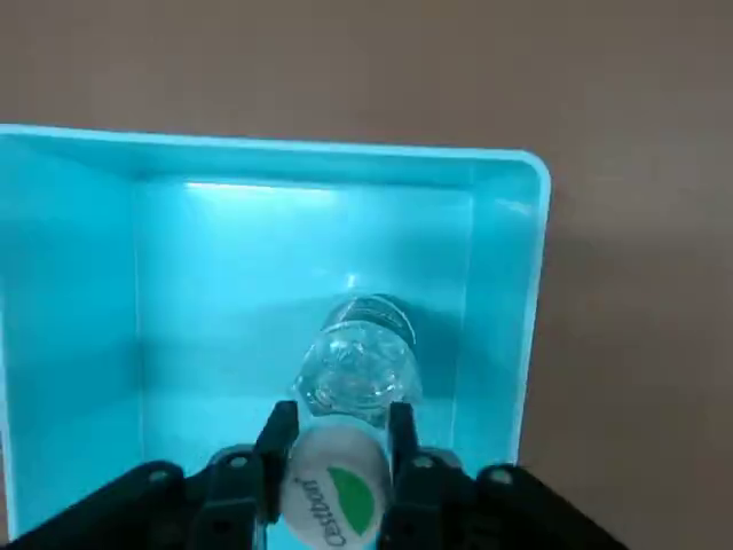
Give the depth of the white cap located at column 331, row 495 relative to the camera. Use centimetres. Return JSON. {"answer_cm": 12.1}
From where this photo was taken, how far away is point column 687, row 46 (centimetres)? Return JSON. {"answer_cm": 26.2}
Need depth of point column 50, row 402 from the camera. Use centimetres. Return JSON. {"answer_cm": 23.4}
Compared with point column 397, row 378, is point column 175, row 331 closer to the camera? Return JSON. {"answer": false}
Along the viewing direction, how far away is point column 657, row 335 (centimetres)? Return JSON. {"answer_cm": 29.0}
